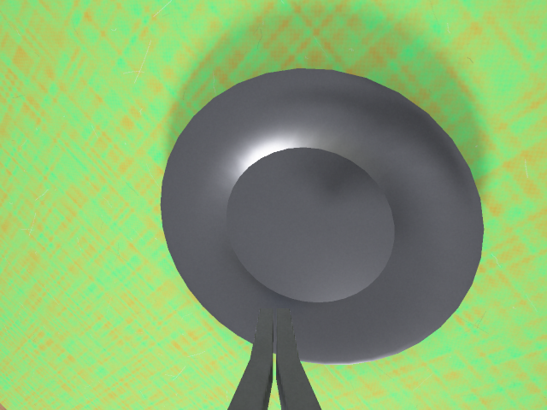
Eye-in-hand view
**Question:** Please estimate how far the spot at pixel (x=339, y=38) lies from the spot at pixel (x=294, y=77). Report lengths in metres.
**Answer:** 0.028 meters

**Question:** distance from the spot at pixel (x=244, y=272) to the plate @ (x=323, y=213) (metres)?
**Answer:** 0.065 meters

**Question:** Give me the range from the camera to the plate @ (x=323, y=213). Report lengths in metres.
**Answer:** 0.171 meters

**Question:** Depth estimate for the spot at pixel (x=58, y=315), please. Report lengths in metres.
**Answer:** 0.278 meters

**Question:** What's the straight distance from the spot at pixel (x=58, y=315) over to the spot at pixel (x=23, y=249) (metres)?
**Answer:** 0.065 meters

